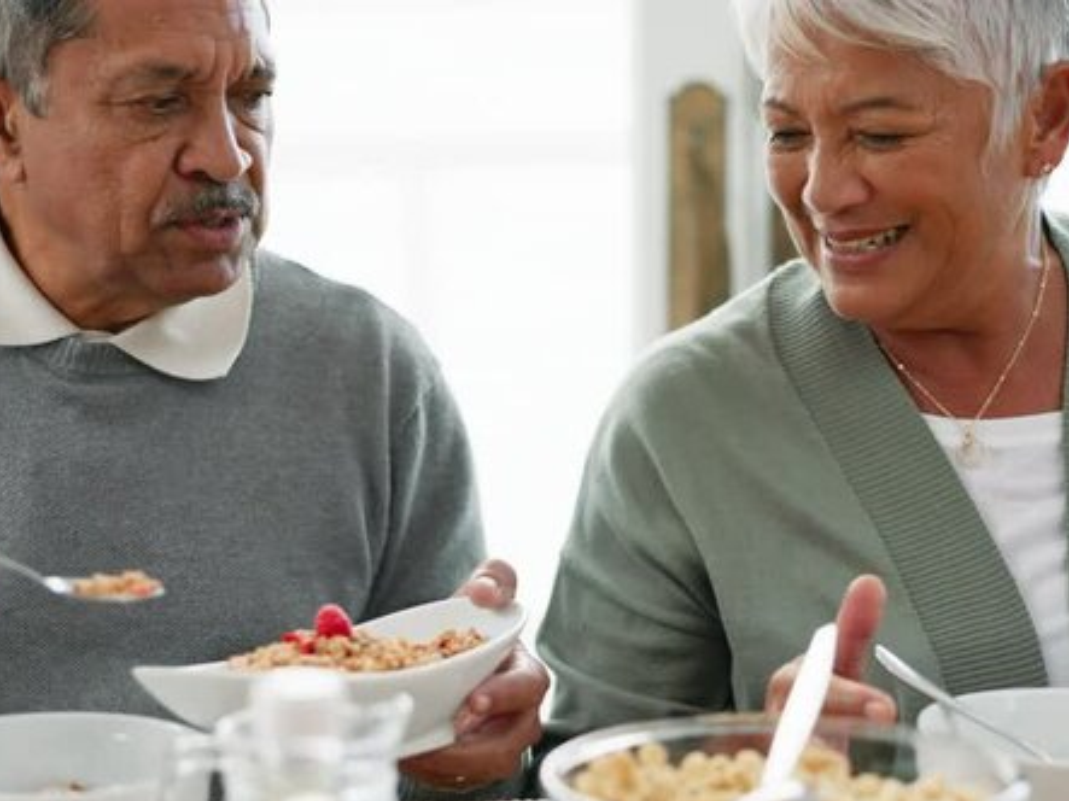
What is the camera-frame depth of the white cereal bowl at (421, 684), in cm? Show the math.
Edges: (151, 697), (525, 613)
Real size across the line of sight ≈ 26.2 cm
Apparent size = √((525 - 151)² + (697 - 613)²) = 383 px
Focal length ≈ 2260 px
Depth = focal length · real size / apparent size = 2260 · 26.2 / 383 = 154.6 cm
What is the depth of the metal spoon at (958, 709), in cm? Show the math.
Edges: (874, 649), (1042, 761)
Real size across the line of sight ≈ 13.3 cm
Apparent size = √((1042 - 874)² + (761 - 649)²) = 202 px
Depth = focal length · real size / apparent size = 2260 · 13.3 / 202 = 148.8 cm
